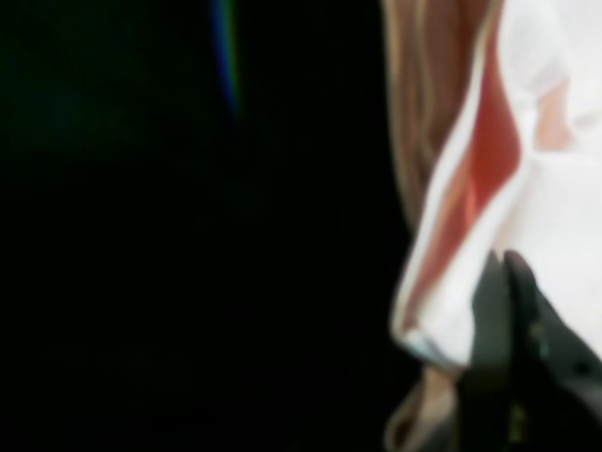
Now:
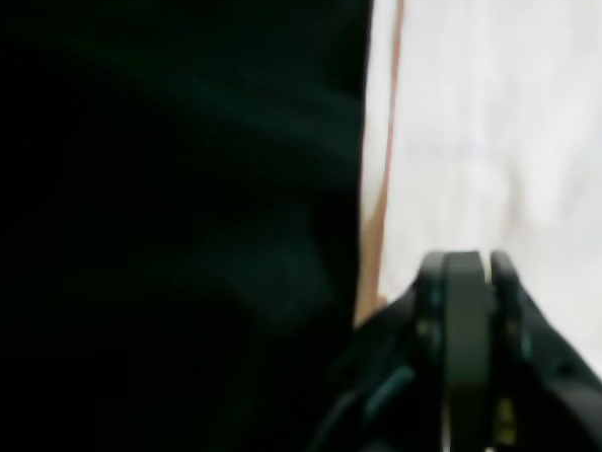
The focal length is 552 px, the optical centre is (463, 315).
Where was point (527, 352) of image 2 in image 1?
on the gripper
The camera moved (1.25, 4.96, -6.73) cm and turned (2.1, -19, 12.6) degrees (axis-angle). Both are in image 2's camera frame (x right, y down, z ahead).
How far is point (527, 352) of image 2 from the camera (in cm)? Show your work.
In image 1: it moves with the camera, so can't triangulate
Depth by eye ≈ 9.1 cm
